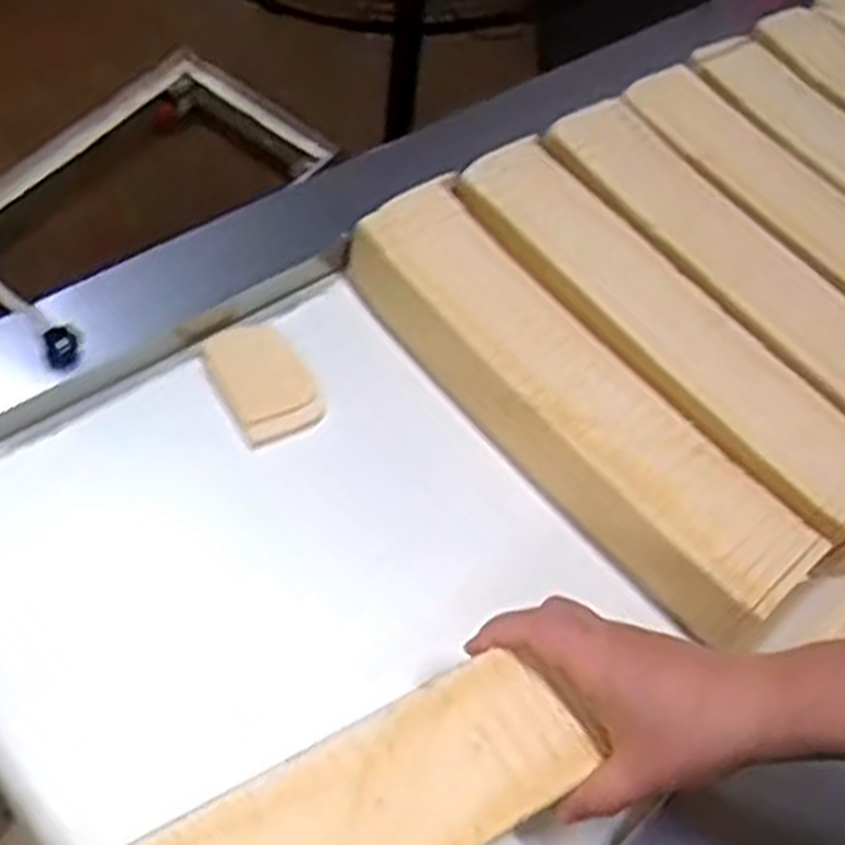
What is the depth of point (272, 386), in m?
0.659
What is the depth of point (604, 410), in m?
0.627
